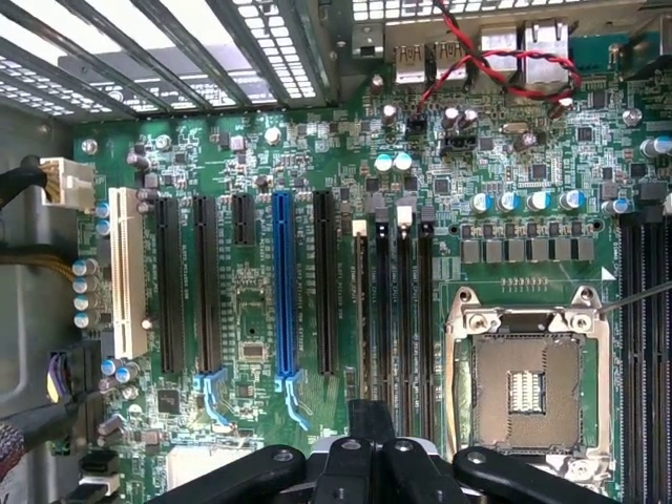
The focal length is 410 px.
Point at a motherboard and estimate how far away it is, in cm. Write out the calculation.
Pixel: (253, 210)
Edges: (93, 273), (637, 267)
Span in pixels = sqrt((637 - 93)^2 + (273 - 267)^2) = 544 px
True span ≈ 27.1 cm
Distance from the camera = focal length * true span / span in pixels = 410 * 27.1 / 544 = 20.4 cm
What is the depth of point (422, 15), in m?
0.164
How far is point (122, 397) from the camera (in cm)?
22.2
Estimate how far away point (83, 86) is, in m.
0.176
